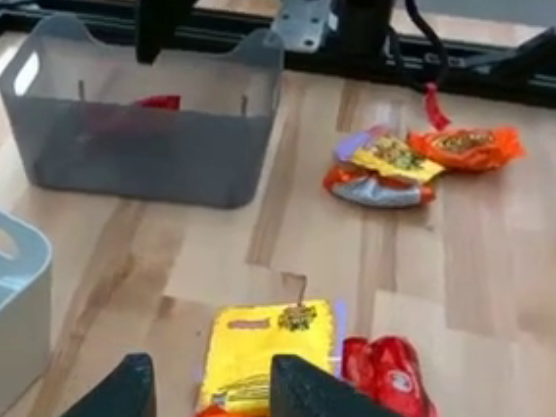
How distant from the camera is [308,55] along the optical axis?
0.644 meters

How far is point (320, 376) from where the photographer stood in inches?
3.80

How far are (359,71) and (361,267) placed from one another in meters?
0.266

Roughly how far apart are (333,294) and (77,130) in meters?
0.205

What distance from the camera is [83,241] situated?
0.426 meters

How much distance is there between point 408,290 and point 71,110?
252 millimetres

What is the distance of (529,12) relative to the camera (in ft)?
7.465

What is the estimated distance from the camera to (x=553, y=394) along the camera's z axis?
1.249 feet

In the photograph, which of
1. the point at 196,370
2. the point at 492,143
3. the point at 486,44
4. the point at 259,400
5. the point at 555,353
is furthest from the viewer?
the point at 486,44

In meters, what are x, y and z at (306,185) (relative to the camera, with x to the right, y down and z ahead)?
(0.019, -0.017, 0.507)

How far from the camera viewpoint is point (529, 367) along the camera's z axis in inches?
15.56

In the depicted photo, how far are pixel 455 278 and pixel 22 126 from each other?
12.29 inches

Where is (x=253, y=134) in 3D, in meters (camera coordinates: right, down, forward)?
(-0.018, -0.049, 0.434)

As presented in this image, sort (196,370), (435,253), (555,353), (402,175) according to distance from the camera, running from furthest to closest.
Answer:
(402,175), (435,253), (555,353), (196,370)

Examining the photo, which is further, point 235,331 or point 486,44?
point 486,44

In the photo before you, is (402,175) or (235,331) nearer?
(235,331)

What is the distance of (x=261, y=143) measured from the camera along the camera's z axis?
0.445m

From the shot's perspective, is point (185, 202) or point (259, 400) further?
point (185, 202)

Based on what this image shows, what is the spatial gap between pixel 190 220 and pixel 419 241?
0.162m

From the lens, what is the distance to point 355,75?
650mm

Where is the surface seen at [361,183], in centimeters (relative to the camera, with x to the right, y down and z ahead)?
(5.9, -1.8, 49.3)

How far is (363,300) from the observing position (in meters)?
0.418

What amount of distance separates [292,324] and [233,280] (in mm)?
65
